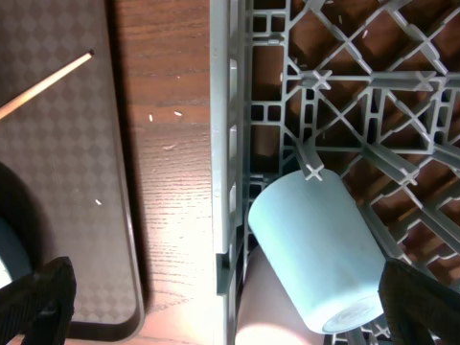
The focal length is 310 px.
How much lateral travel brings the tool tip in line with the brown tray at [44, 173]?
(A) left: 18.8 centimetres
(B) right: 18.8 centimetres
=> (A)
How far ahead along the tool axis is the brown tray at [44, 173] from the TCP?
(A) 10.7 centimetres
(B) 20.5 centimetres
=> (B)
